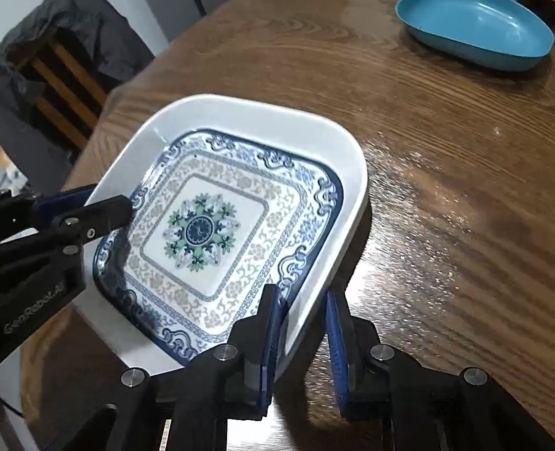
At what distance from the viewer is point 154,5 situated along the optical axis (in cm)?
126.7

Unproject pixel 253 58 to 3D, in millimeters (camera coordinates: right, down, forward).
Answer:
(-23, -140, 232)

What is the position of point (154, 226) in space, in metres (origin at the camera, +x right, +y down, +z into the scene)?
(-0.072, 0.001, 0.169)

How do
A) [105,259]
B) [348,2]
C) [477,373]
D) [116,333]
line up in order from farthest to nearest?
1. [348,2]
2. [105,259]
3. [116,333]
4. [477,373]

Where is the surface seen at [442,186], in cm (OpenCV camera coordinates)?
(8.5, -2.0, 14.2)

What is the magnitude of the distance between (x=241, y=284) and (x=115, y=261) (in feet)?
0.272

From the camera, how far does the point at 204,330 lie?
0.139 m

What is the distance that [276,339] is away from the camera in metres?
0.093

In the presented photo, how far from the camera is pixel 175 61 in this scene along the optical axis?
10.54 inches

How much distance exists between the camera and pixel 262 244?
0.147m

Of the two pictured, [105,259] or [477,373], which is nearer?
[477,373]

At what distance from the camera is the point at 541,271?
109 millimetres

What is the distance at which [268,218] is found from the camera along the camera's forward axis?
0.151 m

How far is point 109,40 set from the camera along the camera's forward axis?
614 mm

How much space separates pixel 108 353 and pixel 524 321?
8.55 inches

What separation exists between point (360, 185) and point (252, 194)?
5.8 cm

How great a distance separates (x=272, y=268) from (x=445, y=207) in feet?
0.298

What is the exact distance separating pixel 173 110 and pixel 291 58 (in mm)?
105

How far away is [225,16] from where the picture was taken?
293 mm

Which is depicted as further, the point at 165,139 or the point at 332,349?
the point at 165,139

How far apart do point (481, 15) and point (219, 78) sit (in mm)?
249

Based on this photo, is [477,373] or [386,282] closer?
[477,373]

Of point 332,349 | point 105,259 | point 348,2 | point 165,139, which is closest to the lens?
point 332,349
